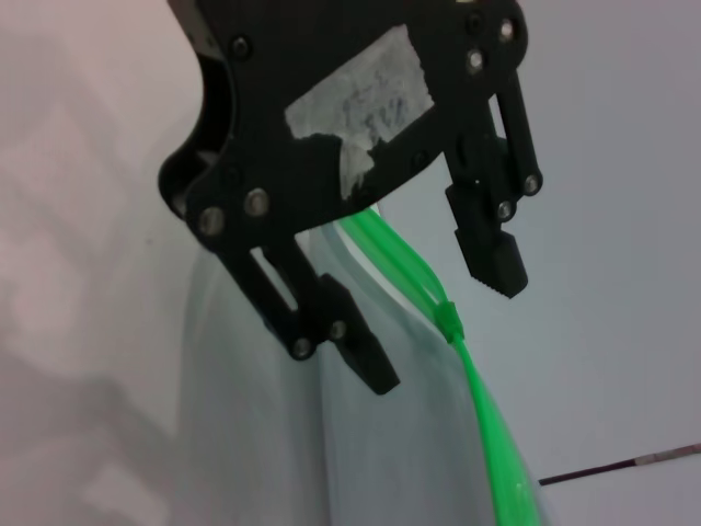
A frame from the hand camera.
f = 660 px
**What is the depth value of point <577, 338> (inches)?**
16.5 in

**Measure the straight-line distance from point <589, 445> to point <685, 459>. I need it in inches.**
2.1 in

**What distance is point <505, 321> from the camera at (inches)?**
17.8 in

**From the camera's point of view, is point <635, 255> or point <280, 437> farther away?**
Point <635, 255>

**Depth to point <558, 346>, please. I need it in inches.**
16.8 in

